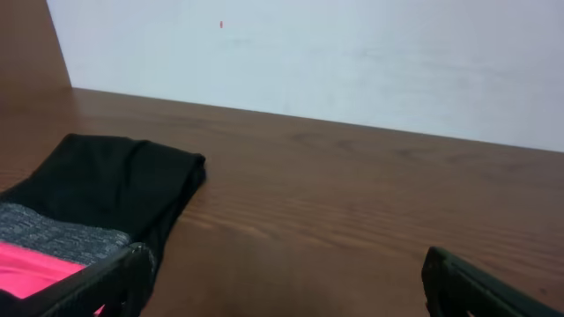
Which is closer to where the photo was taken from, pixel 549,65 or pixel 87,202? Pixel 87,202
